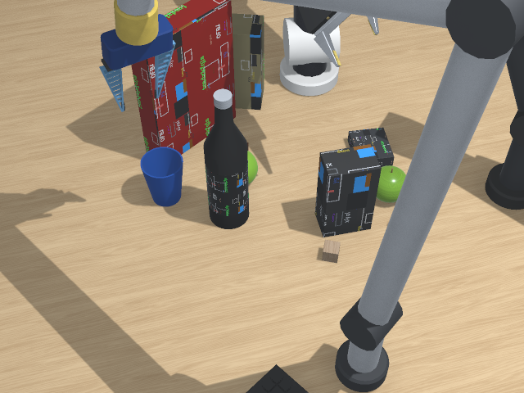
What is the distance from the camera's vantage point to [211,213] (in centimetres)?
138.6

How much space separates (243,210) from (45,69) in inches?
25.55

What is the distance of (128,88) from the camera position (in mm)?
1657

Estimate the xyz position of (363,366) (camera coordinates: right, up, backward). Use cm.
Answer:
(15.7, -26.3, -114.9)

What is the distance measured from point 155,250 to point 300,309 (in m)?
0.290

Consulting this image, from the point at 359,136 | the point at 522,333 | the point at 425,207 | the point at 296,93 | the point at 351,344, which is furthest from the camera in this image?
the point at 296,93

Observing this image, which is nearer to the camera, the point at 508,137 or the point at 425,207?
the point at 425,207

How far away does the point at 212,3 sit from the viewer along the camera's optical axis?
1363 mm

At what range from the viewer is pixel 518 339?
124.3 cm

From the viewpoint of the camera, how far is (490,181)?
1429mm

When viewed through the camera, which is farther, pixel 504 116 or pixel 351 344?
pixel 504 116

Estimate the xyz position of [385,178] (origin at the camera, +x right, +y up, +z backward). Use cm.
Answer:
(23.2, 3.5, -139.5)

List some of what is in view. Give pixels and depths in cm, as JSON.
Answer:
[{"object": "block", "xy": [331, 251], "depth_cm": 132.7}]

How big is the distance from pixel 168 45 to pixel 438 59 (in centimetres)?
86.4

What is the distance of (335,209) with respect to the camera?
4.347 ft

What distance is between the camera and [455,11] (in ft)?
2.046

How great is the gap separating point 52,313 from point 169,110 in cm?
43.2

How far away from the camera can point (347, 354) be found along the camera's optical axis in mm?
1186
